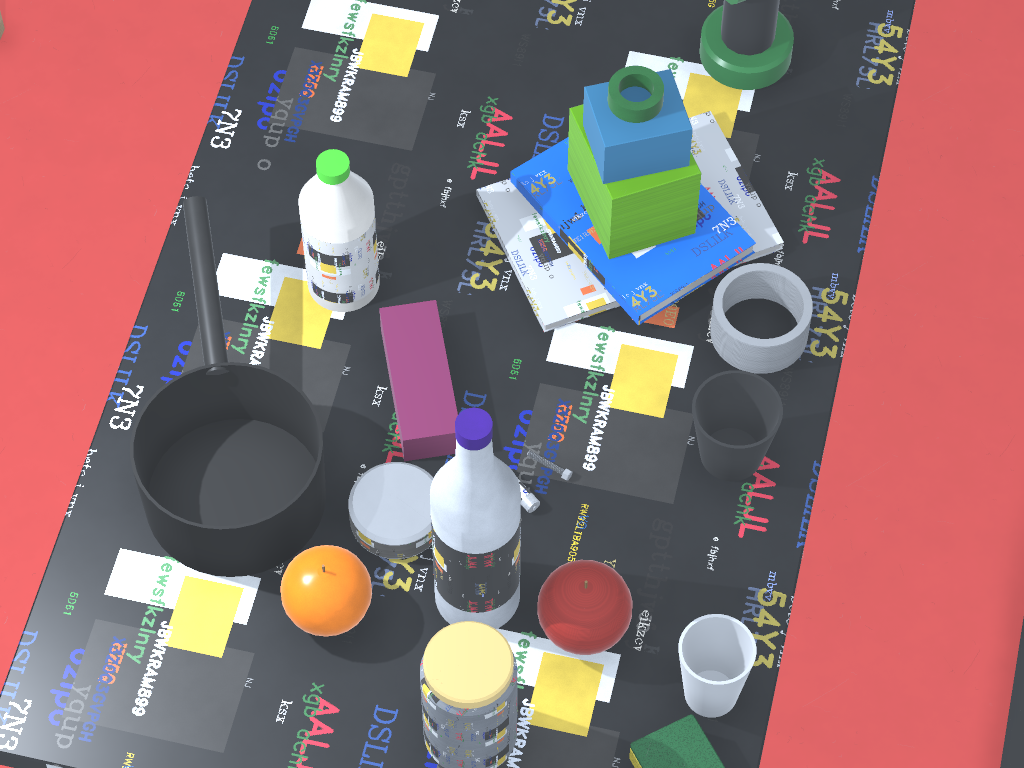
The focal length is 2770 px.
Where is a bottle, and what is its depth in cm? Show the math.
Location: (339, 235)
Opposite edges: (302, 233), (375, 227)
Size in the image = sqrt((375 - 302)^2 + (233 - 227)^2) = 73 px
Actual size: about 6.7 cm
Distance from the camera = focal length * actual size / size in the image = 2770 * 6.7 / 73 = 254.2 cm
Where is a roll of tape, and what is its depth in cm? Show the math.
Location: (635, 80)
Opposite edges: (608, 94), (663, 94)
Size in the image = 663 - 608 = 55 px
Actual size: about 5.0 cm
Distance from the camera = focal length * actual size / size in the image = 2770 * 5.0 / 55 = 251.8 cm
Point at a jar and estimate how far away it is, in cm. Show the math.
Location: (469, 696)
Opposite edges: (421, 694), (516, 694)
Size in the image = 516 - 421 = 95 px
Actual size: about 7.8 cm
Distance from the camera = focal length * actual size / size in the image = 2770 * 7.8 / 95 = 227.4 cm
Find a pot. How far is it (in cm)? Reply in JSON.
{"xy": [227, 448], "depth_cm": 254.5}
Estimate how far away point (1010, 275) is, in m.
3.768
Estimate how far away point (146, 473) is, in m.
2.508
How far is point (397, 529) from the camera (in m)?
2.467
